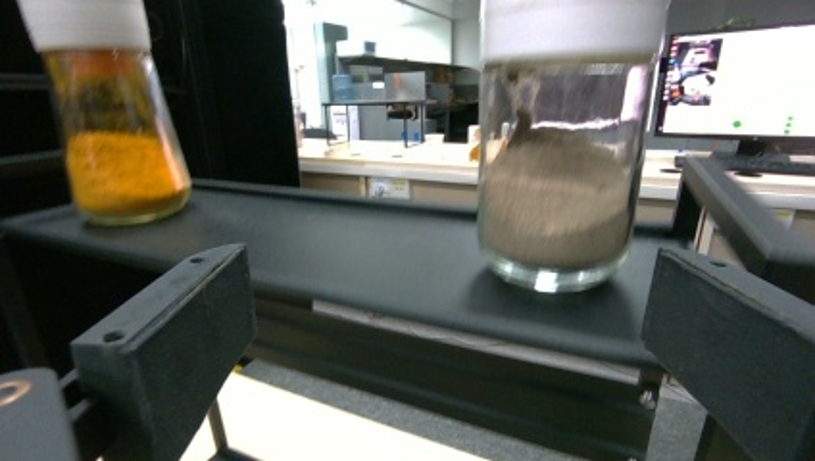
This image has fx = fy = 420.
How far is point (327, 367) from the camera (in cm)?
29.3
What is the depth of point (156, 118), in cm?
22.9
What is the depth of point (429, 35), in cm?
539.0
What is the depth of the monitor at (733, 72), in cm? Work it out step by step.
Real size ≈ 37.9 cm
Opposite edges: (733, 31), (733, 137)
Size in pixels = 137 − 31 = 106 px
Depth = focal length × real size / size in pixels = 420 × 37.9 / 106 = 150.2 cm
